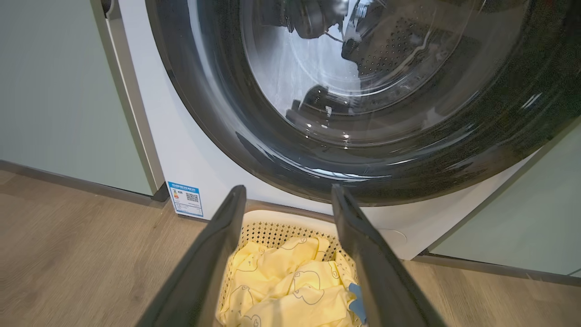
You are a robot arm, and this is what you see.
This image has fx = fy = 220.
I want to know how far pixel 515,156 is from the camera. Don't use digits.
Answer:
Twenty-five centimetres
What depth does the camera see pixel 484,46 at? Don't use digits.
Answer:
Twenty-four centimetres
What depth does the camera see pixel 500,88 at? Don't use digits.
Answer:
Twenty-three centimetres
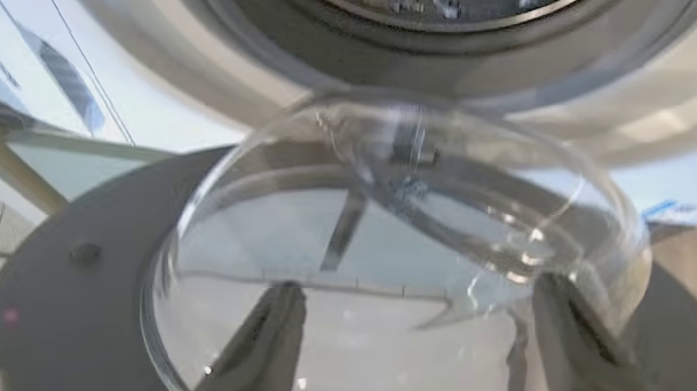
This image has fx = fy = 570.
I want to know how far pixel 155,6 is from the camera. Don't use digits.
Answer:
Forty centimetres
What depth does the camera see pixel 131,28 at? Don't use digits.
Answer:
Forty-two centimetres
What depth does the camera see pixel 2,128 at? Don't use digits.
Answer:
Sixty-three centimetres
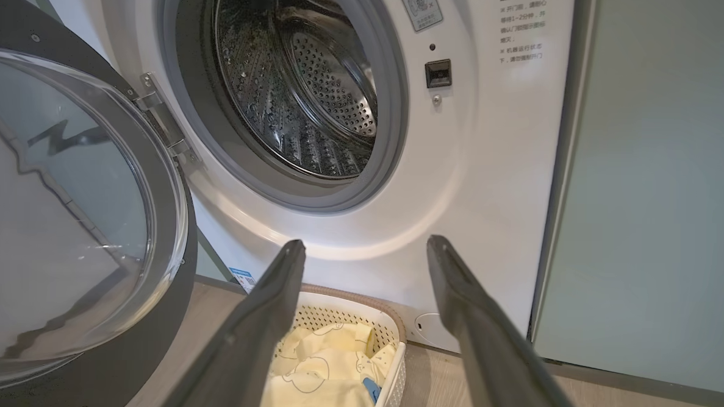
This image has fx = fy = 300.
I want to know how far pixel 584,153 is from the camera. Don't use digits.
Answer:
Twenty-three centimetres
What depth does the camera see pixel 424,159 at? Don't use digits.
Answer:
Thirty-one centimetres
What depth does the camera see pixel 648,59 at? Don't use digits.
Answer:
Eighteen centimetres
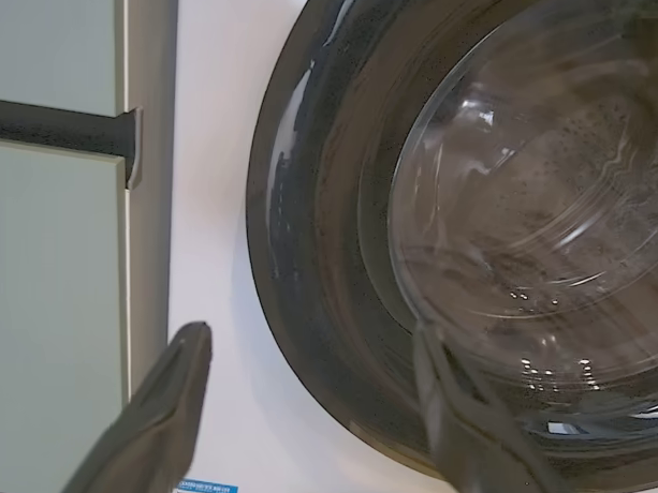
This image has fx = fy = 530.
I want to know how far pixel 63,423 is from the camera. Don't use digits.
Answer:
Forty-eight centimetres
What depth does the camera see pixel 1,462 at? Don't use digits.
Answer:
Fifty-one centimetres
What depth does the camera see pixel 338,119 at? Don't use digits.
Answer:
Thirty-three centimetres
